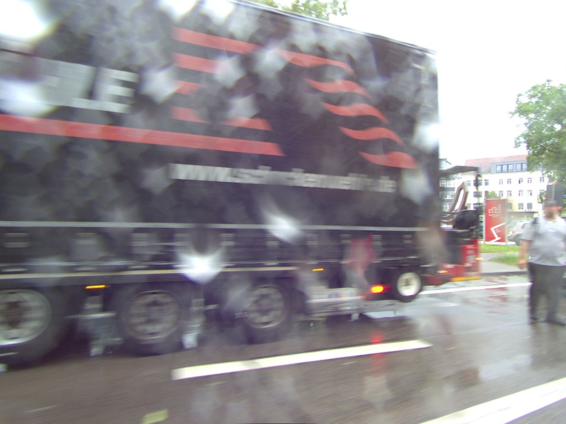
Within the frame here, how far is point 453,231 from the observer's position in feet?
18.7

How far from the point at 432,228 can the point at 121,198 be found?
14.2ft

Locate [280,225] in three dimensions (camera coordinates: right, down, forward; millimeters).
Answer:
(-31, 164, 4355)

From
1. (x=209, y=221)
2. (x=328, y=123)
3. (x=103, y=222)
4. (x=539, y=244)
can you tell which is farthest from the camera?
(x=539, y=244)

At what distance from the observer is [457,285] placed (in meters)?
5.93

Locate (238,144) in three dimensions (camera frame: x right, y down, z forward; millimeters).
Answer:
(-535, -772, 4123)

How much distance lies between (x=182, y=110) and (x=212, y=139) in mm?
440

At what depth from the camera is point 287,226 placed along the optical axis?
4.39 metres

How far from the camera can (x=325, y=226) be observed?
4602 millimetres

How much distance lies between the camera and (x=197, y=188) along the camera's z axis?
157 inches

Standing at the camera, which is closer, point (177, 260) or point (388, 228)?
point (177, 260)

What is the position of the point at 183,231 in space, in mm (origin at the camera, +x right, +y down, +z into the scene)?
(-1118, 206, 3888)

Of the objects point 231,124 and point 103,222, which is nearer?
point 103,222

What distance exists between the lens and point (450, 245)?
6.02m

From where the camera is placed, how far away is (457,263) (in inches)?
230

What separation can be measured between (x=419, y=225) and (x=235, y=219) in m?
2.78

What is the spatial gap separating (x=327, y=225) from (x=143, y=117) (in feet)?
8.32

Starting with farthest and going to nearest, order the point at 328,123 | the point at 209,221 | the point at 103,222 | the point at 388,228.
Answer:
the point at 388,228, the point at 328,123, the point at 209,221, the point at 103,222

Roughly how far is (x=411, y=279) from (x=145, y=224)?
12.7ft

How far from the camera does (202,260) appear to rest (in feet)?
12.9

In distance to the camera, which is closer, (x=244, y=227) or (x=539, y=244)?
(x=244, y=227)

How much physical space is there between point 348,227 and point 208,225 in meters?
1.88

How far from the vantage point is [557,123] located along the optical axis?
15.5 metres
